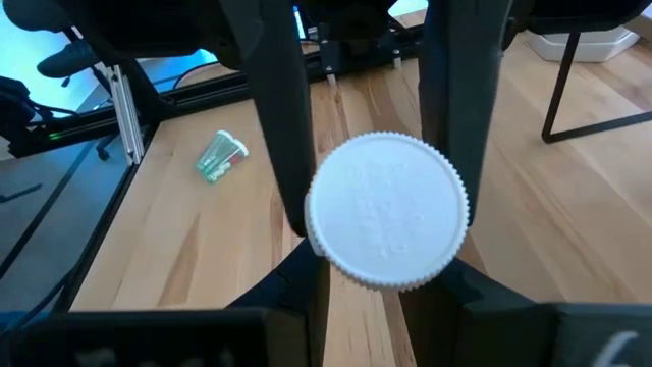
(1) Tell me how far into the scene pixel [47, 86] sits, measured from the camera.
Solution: Its depth is about 2.278 m.
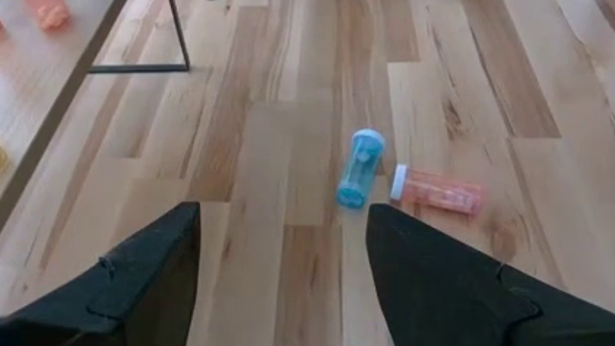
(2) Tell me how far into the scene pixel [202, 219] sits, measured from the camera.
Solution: Its depth is about 0.368 m.
